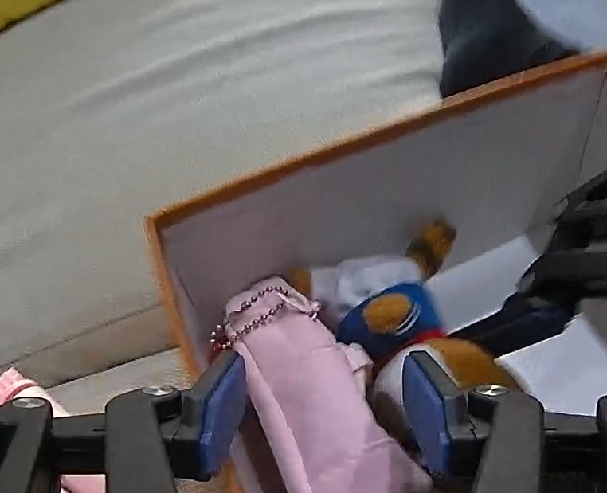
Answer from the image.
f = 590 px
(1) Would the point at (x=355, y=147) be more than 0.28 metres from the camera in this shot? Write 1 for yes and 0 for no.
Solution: 0
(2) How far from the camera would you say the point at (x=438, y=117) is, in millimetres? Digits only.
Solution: 231
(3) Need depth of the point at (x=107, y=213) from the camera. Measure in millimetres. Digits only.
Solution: 386
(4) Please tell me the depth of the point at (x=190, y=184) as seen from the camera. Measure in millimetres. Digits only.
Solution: 389
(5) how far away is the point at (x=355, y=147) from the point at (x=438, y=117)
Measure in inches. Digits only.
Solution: 1.5
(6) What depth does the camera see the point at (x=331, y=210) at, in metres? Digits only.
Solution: 0.241
